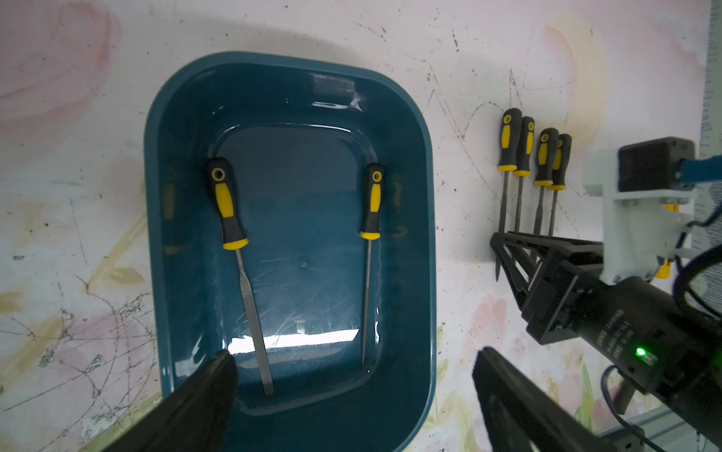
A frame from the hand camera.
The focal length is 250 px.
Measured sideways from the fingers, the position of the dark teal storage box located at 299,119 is 0.045 m left.
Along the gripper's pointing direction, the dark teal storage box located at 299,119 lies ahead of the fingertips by 0.150 m.
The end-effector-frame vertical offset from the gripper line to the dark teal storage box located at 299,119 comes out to 0.064 m up.
